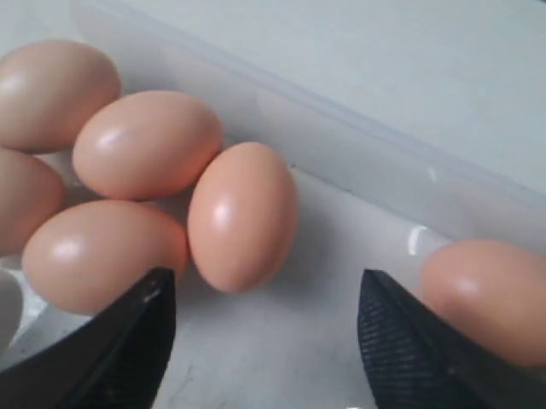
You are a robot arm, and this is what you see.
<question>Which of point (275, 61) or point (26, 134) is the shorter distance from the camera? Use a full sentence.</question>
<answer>Of the two, point (275, 61) and point (26, 134), the one nearest the camera is point (26, 134).</answer>
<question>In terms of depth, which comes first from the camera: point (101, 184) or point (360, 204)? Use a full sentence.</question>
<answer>Weighing point (101, 184) against point (360, 204) for camera distance, the nearer is point (101, 184).</answer>
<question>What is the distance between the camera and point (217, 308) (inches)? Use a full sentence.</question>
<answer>In this image, the depth of point (217, 308) is roughly 7.2 inches.</answer>
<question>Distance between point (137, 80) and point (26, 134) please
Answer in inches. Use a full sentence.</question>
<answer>The direct distance between point (137, 80) and point (26, 134) works out to 2.6 inches.</answer>
